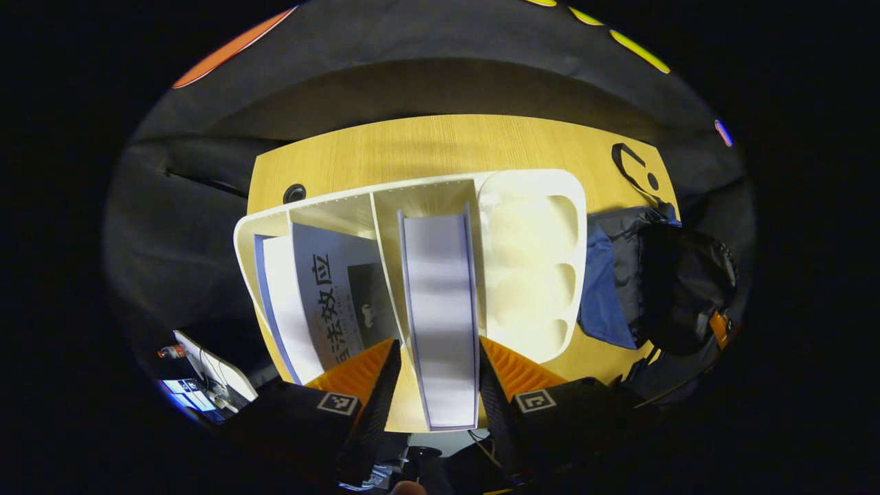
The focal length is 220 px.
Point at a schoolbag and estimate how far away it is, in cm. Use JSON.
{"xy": [605, 289], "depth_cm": 31.8}
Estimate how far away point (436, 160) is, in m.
0.310
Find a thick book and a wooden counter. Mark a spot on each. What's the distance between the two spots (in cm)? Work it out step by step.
Thick book: at (440, 309), depth ≈ 11.9 cm
Wooden counter: at (426, 148), depth ≈ 31.1 cm
Offset in the image plane ≈ 22.0 cm
Depth offset = 31.1 − 11.9 = 19.2 cm
Distance = √(offset in the image plane² + depth offset²) = √(22.0² + 19.2²) = 29.2 cm
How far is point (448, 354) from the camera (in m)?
0.117
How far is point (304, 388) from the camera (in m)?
0.063
